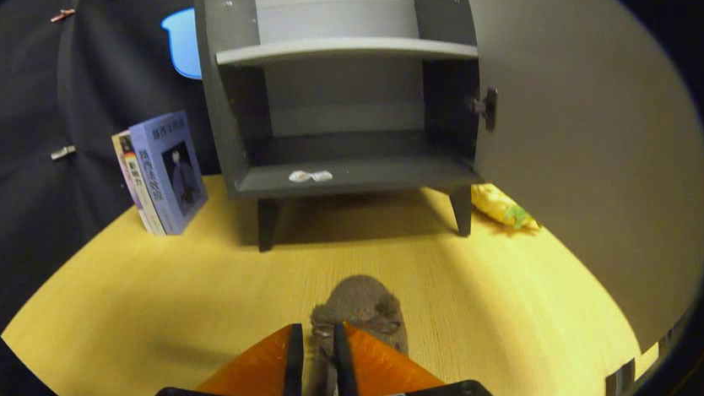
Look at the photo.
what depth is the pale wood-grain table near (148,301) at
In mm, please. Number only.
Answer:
297
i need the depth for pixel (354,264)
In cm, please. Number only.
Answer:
39.2
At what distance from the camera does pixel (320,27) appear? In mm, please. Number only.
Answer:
470
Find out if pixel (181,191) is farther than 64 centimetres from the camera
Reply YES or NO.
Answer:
NO
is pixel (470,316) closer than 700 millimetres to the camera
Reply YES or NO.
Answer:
YES
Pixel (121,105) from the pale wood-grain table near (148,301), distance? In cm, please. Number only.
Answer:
70.0
